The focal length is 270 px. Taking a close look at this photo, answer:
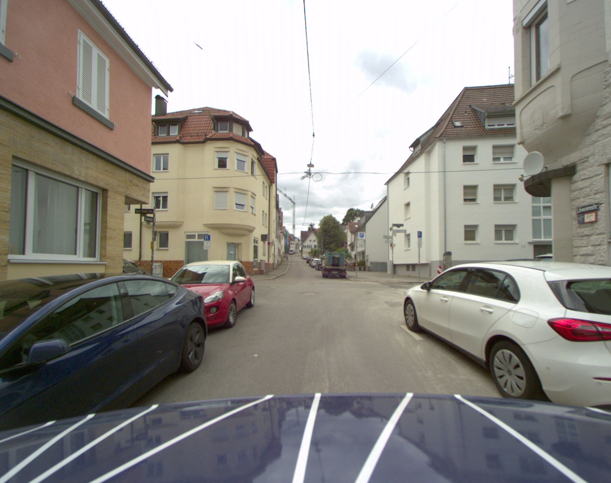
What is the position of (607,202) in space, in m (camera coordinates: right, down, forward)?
(6.01, -0.78, 5.16)

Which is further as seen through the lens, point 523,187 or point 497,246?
point 497,246

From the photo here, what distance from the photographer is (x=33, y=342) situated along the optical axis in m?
1.98

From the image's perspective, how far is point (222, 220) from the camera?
20.7 m

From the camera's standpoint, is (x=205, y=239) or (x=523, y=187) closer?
(x=523, y=187)

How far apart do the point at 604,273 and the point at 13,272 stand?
1146cm

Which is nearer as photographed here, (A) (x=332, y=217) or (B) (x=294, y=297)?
(B) (x=294, y=297)

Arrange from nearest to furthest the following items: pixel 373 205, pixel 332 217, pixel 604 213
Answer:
1. pixel 604 213
2. pixel 373 205
3. pixel 332 217

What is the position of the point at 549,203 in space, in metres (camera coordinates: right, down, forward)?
(7.08, -1.11, 7.62)

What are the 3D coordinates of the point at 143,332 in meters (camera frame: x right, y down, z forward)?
(-1.74, 0.98, 2.97)

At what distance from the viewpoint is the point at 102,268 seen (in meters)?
7.42

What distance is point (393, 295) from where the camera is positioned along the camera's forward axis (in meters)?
11.5

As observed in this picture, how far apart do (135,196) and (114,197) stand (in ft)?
2.93

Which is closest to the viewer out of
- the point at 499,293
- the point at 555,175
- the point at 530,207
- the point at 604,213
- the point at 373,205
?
the point at 499,293

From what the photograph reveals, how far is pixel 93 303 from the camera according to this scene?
256 cm

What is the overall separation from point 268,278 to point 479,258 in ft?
50.6

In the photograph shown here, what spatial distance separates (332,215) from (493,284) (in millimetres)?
62828

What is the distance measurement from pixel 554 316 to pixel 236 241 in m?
21.1

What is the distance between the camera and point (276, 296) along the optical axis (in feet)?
36.3

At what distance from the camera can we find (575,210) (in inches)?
229

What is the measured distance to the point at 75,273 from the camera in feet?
21.8

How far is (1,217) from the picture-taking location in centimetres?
520

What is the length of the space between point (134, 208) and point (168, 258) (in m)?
13.5
